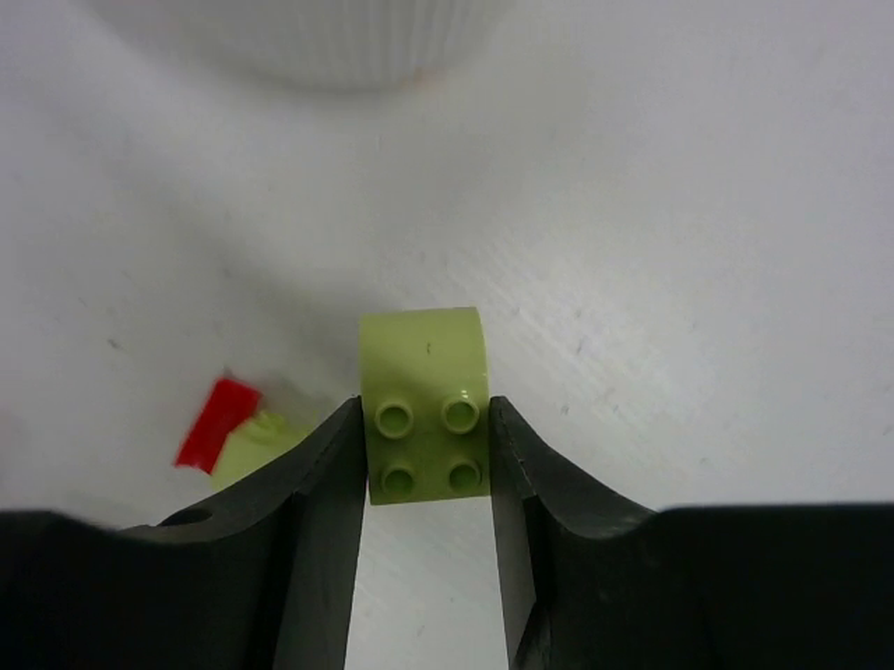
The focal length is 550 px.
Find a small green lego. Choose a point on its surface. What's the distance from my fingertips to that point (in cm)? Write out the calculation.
Where the fingertips would meet: pixel (430, 410), depth: about 14.9 cm
Small green lego: pixel (423, 359), depth: about 13.4 cm
Forward = object depth - fingertip depth = 13.4 - 14.9 = -1.5 cm
Right of the fingertips: about -0.1 cm
Down from the fingertips: about -1.4 cm
Total distance = sqrt(forward^2 + right^2 + down^2) = sqrt((-1.5)^2 + (-0.1)^2 + (-1.4)^2) = 2.1 cm
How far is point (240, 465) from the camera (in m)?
0.180
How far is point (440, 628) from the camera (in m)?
0.223
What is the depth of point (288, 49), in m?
0.199
